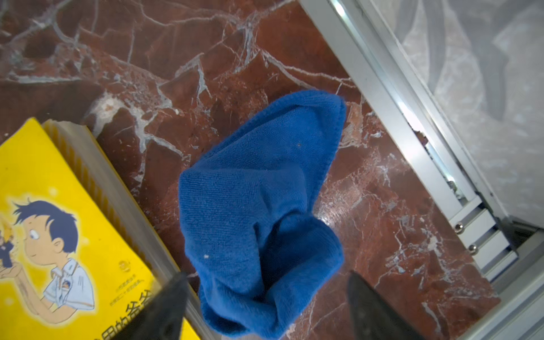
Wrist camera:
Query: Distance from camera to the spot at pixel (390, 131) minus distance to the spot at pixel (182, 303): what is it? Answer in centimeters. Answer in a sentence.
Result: The depth of the spot at pixel (390, 131) exceeds that of the spot at pixel (182, 303) by 9.4 centimeters.
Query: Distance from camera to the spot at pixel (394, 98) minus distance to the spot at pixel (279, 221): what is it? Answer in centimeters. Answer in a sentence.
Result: The depth of the spot at pixel (394, 98) exceeds that of the spot at pixel (279, 221) by 4.7 centimeters.
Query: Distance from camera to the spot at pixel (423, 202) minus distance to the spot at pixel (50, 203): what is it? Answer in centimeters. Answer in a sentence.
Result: The depth of the spot at pixel (423, 202) exceeds that of the spot at pixel (50, 203) by 4.6 centimeters.
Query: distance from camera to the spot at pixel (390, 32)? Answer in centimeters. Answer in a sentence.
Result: The camera's distance to the spot at pixel (390, 32) comes out to 18.2 centimeters.
